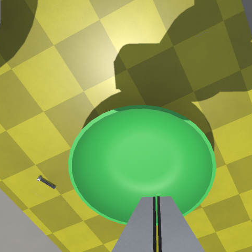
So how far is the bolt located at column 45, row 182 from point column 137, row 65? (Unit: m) 0.154 metres
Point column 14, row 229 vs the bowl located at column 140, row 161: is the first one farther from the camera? yep
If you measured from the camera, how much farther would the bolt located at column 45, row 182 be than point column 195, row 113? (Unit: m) 0.048 metres
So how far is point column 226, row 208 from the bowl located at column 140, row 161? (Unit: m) 0.115 metres
